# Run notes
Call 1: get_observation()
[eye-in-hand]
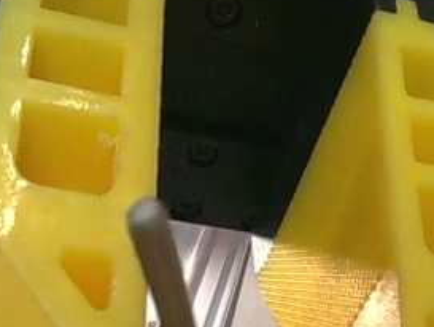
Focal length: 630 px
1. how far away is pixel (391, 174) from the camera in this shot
Around 3.2 inches
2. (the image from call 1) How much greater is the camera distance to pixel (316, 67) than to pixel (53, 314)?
Around 2.5 inches
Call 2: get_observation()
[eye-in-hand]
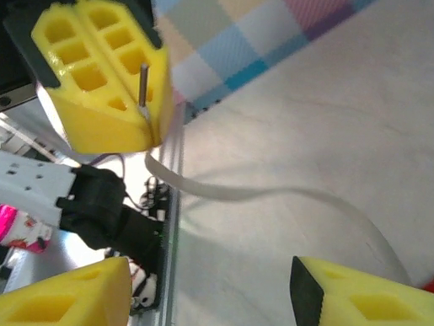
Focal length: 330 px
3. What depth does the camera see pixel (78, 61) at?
Around 4.9 inches
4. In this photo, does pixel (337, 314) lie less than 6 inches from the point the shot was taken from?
Yes
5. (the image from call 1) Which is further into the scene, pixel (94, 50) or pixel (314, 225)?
Pixel (314, 225)
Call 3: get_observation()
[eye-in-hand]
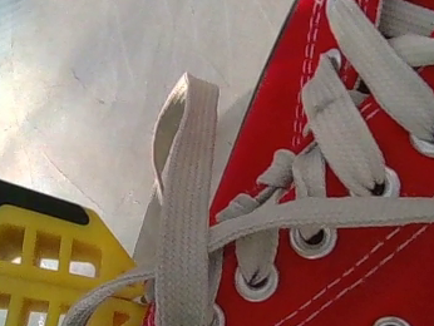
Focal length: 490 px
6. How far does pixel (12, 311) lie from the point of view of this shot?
Around 4.8 inches
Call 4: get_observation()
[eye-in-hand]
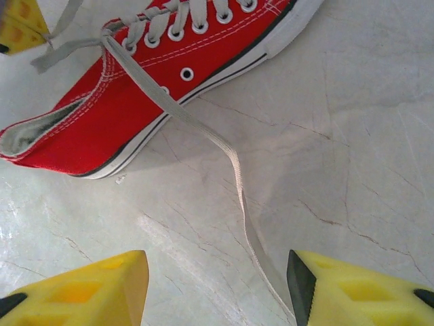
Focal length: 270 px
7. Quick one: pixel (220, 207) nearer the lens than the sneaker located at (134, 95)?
No
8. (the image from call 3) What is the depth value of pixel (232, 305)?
Around 4.1 inches
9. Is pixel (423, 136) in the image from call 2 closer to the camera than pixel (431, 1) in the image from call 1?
No
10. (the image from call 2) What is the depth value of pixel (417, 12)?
Around 16.4 inches
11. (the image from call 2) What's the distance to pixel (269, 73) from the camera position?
Around 21.6 inches
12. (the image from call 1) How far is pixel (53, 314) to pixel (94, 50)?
Around 1.3 inches
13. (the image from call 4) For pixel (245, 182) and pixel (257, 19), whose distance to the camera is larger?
Pixel (245, 182)
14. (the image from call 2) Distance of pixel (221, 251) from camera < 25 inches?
Yes
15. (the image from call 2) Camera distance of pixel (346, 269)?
Around 3.2 inches
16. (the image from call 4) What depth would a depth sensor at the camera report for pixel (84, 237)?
Around 8.8 inches
